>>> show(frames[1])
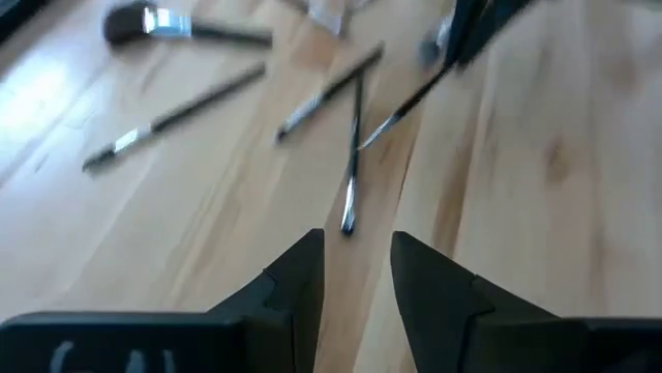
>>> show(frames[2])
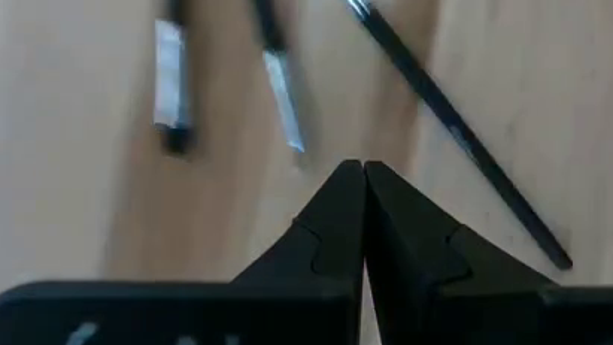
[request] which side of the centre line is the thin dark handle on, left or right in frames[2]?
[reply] right
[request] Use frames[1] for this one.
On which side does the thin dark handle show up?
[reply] left
